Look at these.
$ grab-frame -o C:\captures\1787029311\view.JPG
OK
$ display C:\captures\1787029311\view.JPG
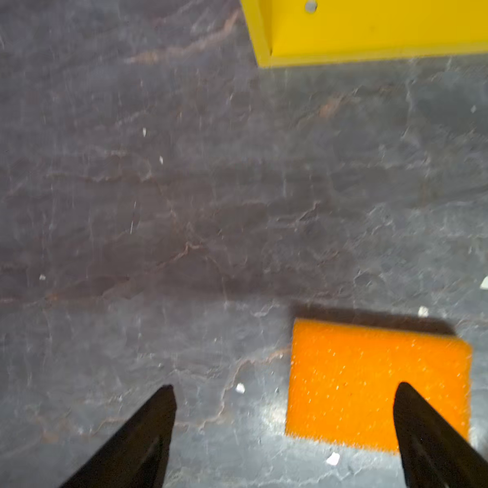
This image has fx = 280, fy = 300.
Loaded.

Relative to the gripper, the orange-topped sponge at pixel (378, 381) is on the right.
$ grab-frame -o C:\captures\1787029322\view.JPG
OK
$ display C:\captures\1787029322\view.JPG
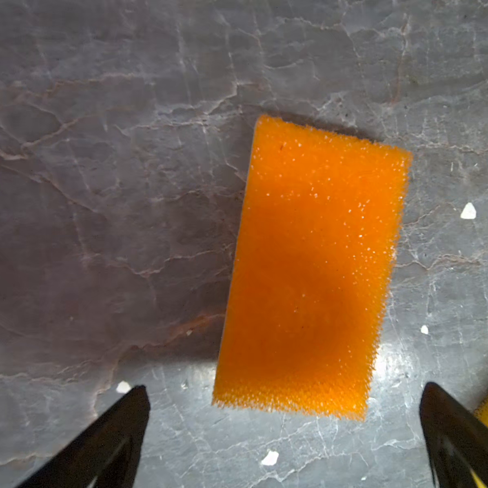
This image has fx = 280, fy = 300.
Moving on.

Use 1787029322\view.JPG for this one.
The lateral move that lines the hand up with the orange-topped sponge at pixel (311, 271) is 0.013 metres right.
